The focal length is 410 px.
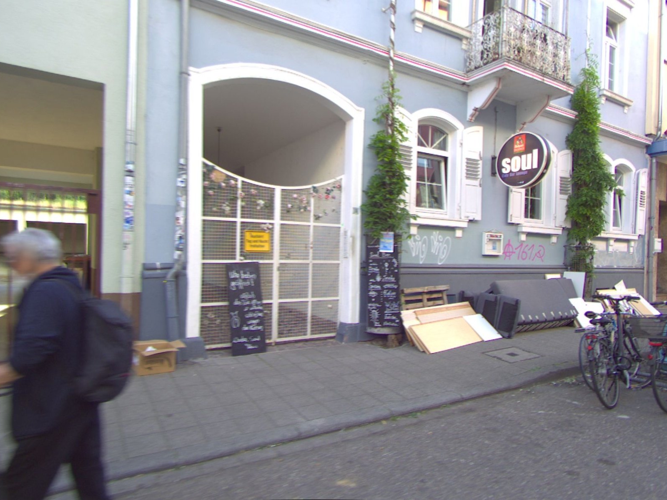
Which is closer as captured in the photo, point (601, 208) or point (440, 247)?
point (440, 247)

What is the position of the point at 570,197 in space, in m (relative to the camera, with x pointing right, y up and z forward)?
(5.44, 1.16, 9.64)

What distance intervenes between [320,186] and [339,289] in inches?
77.7

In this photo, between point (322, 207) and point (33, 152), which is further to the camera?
point (33, 152)

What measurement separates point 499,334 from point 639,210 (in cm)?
746

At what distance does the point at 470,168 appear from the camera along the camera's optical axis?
8.00 metres

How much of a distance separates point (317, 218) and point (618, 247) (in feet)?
28.7

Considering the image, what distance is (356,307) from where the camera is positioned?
6.62 meters

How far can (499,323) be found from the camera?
283 inches

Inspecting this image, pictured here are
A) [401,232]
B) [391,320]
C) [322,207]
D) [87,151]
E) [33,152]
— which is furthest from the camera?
[87,151]

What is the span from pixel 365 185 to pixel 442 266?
217 cm

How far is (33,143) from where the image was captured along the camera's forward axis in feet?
27.6

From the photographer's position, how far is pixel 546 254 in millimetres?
9435

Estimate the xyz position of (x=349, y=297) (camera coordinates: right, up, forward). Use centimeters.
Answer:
(25, -73, 660)

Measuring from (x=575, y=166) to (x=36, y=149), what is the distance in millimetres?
11895

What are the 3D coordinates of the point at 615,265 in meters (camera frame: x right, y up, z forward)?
(7.38, -0.39, 11.06)

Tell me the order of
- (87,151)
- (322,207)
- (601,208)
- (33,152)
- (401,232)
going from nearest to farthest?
(401,232) → (322,207) → (33,152) → (87,151) → (601,208)

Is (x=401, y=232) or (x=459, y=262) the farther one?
(x=459, y=262)

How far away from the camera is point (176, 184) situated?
16.4ft

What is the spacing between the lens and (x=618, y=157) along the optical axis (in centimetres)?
1107

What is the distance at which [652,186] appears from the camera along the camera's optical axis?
11990mm

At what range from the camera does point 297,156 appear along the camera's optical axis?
843cm

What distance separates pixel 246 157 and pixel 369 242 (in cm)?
559
